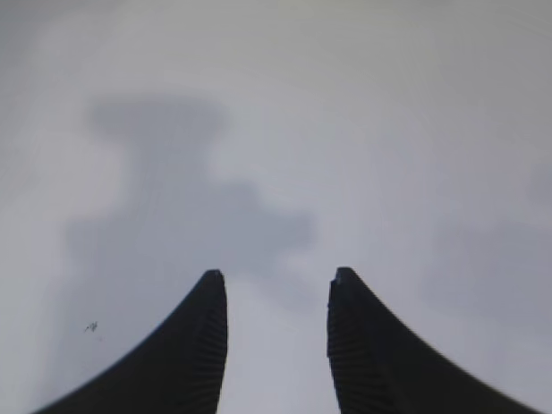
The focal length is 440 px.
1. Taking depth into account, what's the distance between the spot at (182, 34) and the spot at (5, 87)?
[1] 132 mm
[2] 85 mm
1
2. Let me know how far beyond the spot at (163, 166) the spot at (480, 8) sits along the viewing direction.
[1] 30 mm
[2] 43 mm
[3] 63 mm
3
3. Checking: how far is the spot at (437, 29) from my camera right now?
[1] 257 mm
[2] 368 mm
2
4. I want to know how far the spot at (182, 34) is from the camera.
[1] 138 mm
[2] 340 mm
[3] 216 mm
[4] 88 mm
2
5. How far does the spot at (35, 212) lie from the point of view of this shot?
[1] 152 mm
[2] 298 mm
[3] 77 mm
2
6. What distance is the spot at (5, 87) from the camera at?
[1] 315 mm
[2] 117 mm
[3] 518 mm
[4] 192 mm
1
